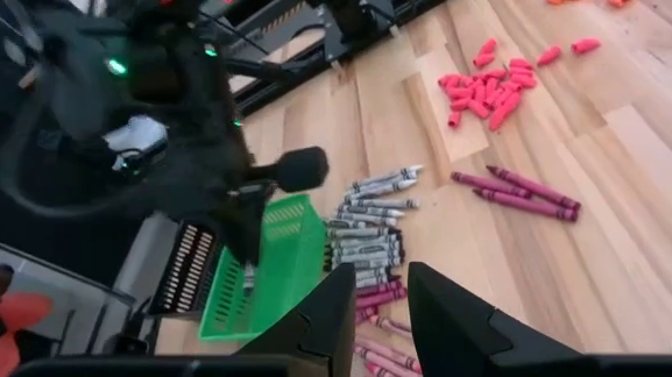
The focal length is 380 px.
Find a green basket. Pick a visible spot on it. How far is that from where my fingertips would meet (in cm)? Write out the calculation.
Where the fingertips would meet: pixel (385, 275), depth ≈ 10.9 cm
Green basket: pixel (241, 312), depth ≈ 41.7 cm
Forward = object depth − fingertip depth = 41.7 − 10.9 = 30.8 cm
Right of the fingertips ≈ -12.8 cm
Down from the fingertips ≈ 9.4 cm
Distance = √(forward² + right² + down²) = √(30.8² + (-12.8)² + 9.4²) = 34.7 cm
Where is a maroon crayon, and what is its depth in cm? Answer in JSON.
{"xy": [503, 173], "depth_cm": 35.0}
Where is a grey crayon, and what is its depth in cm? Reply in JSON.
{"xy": [379, 220], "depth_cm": 39.7}
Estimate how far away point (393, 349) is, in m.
0.319
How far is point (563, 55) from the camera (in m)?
0.396
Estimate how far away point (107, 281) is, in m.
2.126
